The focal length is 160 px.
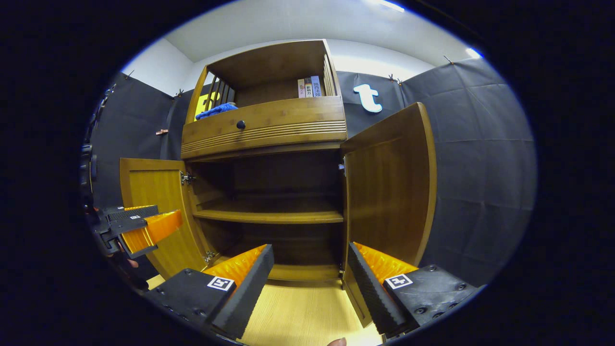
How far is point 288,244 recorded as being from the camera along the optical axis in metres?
0.745

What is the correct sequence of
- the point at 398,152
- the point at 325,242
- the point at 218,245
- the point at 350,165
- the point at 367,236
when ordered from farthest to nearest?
the point at 325,242, the point at 218,245, the point at 350,165, the point at 367,236, the point at 398,152

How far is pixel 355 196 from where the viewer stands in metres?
0.318

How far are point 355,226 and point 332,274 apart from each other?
12.61 inches

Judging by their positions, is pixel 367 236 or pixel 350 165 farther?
pixel 350 165

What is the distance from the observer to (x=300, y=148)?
395 mm

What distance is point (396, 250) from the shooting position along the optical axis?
0.148 meters

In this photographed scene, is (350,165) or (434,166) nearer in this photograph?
(434,166)

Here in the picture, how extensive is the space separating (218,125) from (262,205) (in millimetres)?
378

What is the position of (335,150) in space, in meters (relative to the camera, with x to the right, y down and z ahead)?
(0.078, -0.089, 0.444)

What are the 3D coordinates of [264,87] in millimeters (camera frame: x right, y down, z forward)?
(-264, -605, 756)

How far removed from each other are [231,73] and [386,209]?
2.991 feet

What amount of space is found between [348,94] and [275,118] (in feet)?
2.660

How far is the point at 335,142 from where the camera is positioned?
38.6 centimetres

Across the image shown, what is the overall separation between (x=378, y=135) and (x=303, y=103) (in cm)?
26.9

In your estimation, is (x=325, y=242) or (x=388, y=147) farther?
(x=325, y=242)

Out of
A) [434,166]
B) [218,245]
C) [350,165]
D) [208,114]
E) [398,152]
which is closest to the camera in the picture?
[434,166]

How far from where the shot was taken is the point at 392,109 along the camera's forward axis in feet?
3.050

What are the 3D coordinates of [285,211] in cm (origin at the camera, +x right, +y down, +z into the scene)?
(-7.8, 13.3, 49.8)

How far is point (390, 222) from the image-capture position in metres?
0.174

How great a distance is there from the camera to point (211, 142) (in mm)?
391

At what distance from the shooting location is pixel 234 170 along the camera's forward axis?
79.5 cm

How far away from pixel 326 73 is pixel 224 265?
76.1cm
